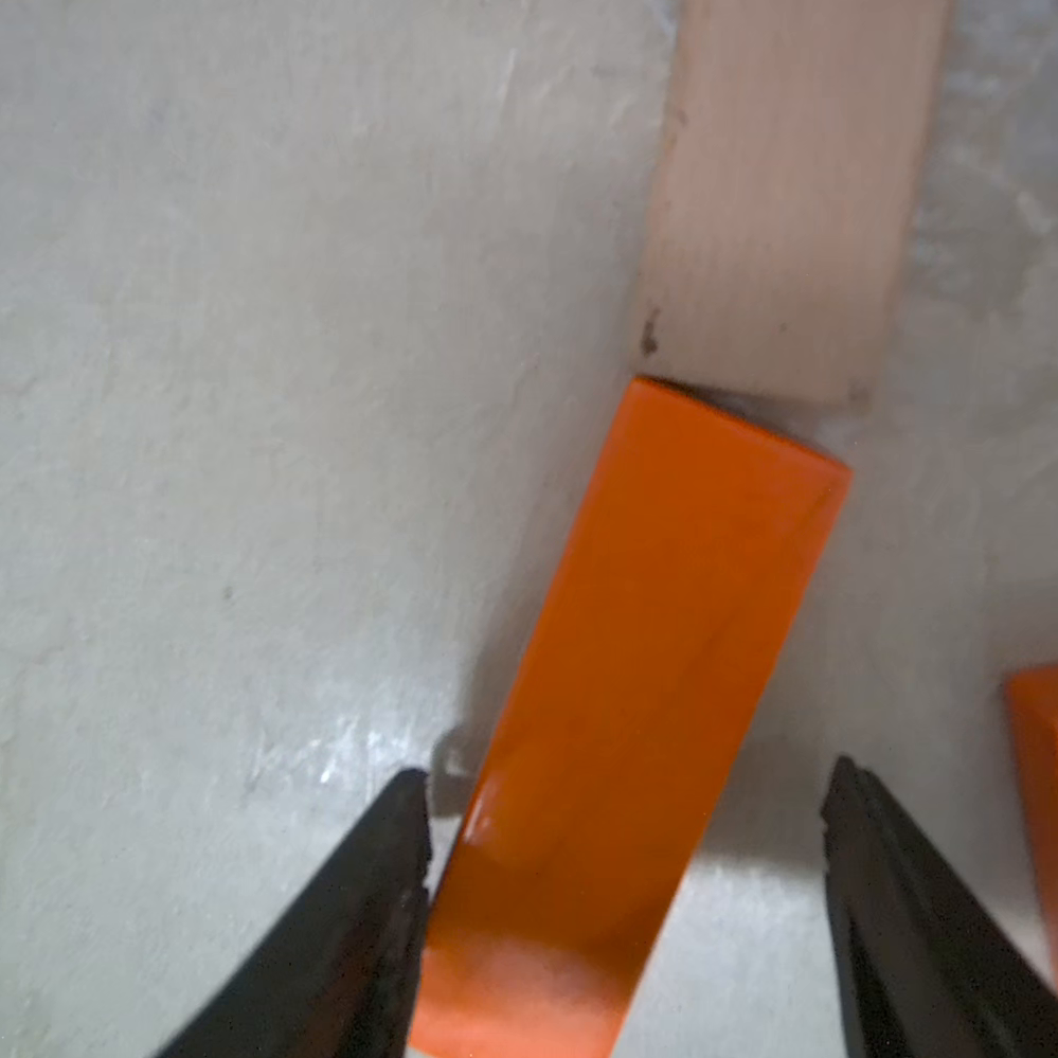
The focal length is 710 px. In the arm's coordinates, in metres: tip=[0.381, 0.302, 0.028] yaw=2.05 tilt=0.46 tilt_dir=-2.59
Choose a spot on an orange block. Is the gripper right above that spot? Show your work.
Orange block: at (711, 505)
Where the gripper would land: (636, 832)
Gap right in the picture ~ 0.009 m
Gap up in the picture ~ 0.043 m
Picture right, in the arm's axes = (cos(yaw), sin(yaw)) = (cos(2.05), sin(2.05)) = (-0.461, 0.887)
Picture up, in the arm's axes = (-sin(yaw), cos(yaw)) = (-0.887, -0.461)
Move = gap right * picture right + gap up * picture up = 0.009 * (-0.461, 0.887) + 0.043 * (-0.887, -0.461) = (-0.042, -0.012) m
Goal = tip + move = (0.381, 0.302) + (-0.042, -0.012) = (0.339, 0.290) m
Length of the move = sqrt((-0.042)**2 + (-0.012)**2) = 0.044 m
Lined up (within 0.02 m)? 0.044 >= 0.02, so no
